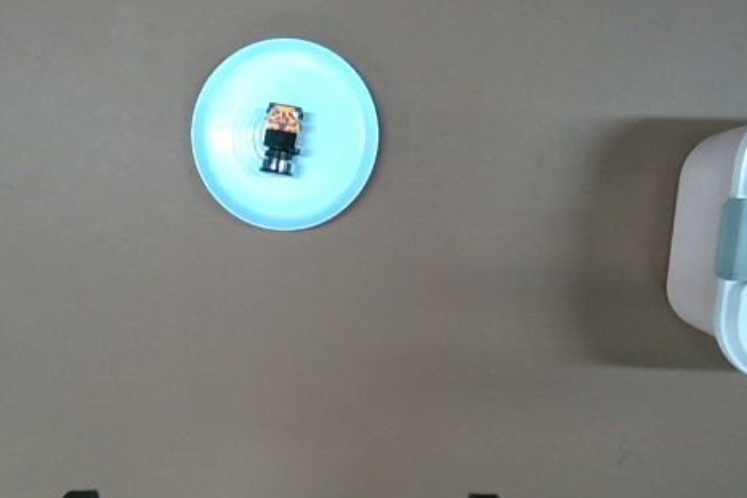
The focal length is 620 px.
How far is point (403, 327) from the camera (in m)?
0.66
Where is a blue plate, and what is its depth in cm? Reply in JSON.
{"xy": [343, 165], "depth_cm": 63.0}
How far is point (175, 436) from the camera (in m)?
0.69
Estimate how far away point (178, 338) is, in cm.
67.1
